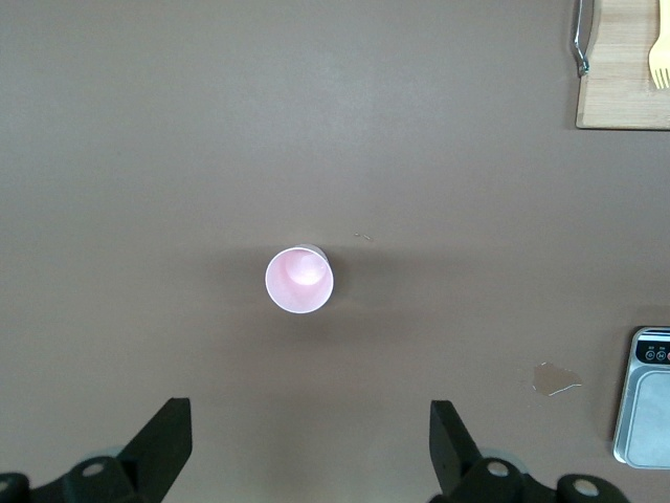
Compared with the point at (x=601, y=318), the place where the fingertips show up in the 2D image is lower.
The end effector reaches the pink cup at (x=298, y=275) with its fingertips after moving 4.2 cm left, 0.5 cm up and 37.3 cm forward.
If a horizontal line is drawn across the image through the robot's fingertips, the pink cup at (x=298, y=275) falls above it.
